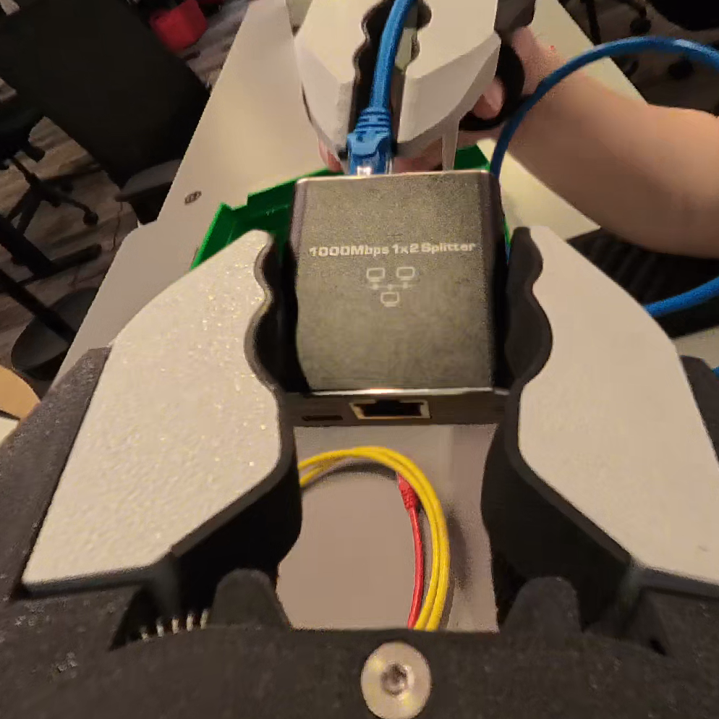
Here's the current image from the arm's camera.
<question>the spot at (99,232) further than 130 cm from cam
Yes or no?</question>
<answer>yes</answer>
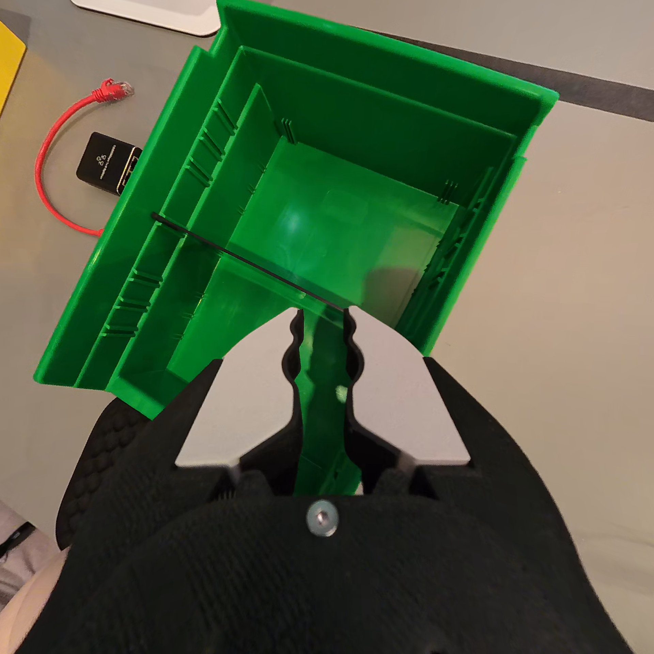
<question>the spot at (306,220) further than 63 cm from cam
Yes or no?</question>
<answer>no</answer>
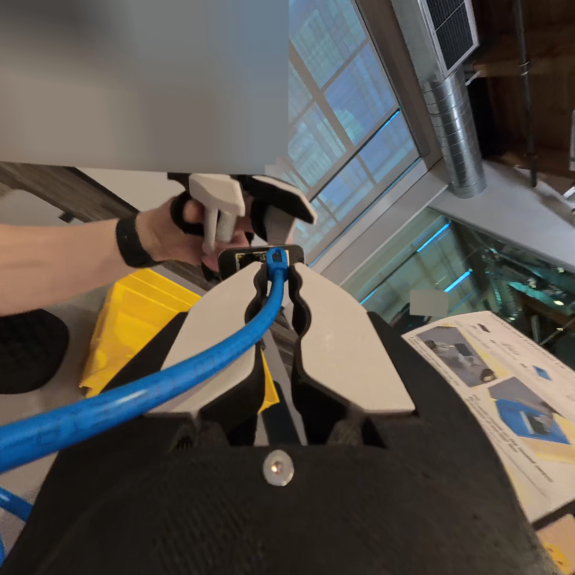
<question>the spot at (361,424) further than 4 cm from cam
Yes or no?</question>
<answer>yes</answer>
